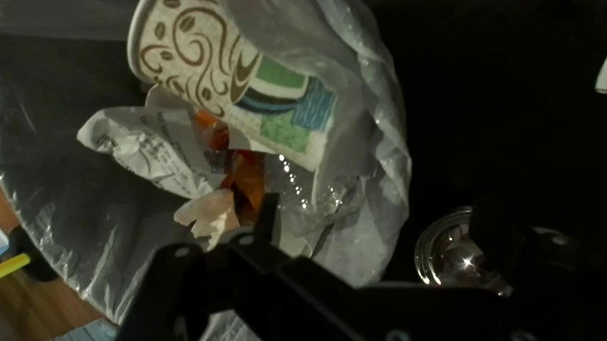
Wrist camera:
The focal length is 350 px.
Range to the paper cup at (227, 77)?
roughly 17.6 centimetres
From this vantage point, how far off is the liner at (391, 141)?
roughly 16.0 centimetres
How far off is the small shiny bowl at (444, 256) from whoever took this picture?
roughly 41.5 centimetres
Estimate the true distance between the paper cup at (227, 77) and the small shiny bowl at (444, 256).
roughly 34.7 centimetres
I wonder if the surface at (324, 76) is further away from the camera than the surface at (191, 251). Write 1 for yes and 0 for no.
1
